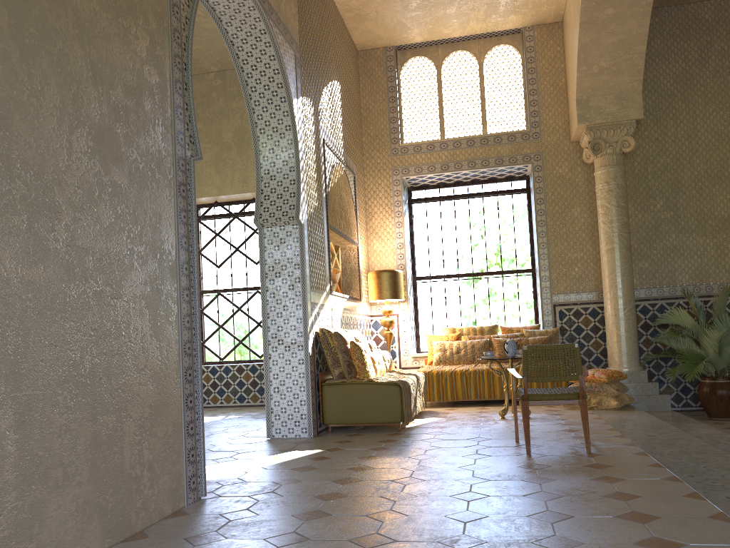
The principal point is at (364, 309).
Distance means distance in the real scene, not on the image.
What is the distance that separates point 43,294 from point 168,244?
5.35 feet

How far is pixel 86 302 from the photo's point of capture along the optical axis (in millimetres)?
4260

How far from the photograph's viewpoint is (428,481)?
5892 mm

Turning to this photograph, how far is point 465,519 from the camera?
4603 mm

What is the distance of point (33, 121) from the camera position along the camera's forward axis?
12.6ft

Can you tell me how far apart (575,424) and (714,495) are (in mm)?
4246

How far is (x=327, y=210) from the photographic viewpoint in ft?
35.2

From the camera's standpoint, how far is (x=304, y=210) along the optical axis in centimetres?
945

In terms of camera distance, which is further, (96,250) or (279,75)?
(279,75)

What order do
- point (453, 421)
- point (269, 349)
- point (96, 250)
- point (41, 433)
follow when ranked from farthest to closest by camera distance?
point (453, 421)
point (269, 349)
point (96, 250)
point (41, 433)

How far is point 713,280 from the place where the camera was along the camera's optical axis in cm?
1269

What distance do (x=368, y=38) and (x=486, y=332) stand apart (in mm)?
6898

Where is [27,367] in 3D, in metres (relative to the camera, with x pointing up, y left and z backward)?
(-0.34, 1.97, -3.69)

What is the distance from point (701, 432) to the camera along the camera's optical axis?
8.99 m

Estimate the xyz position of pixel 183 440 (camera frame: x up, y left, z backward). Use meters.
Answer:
(-1.13, 1.56, -5.44)

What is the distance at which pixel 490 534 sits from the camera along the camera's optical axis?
4.25 metres

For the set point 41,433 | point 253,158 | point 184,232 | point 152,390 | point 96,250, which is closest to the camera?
point 41,433

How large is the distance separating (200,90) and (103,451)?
12678 mm

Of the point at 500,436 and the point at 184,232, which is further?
the point at 500,436

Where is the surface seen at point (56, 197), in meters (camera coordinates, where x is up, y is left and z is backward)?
(0.71, 1.97, -4.02)

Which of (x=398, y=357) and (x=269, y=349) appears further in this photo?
(x=398, y=357)

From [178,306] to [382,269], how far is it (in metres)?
8.85

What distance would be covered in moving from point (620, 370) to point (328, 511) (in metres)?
8.78
